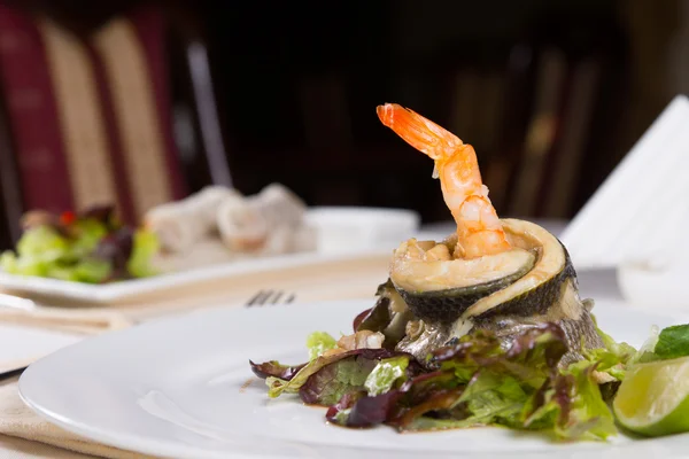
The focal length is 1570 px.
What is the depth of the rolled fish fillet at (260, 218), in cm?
89.7
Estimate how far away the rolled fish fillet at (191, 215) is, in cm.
88.1
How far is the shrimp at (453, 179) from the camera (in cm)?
47.8
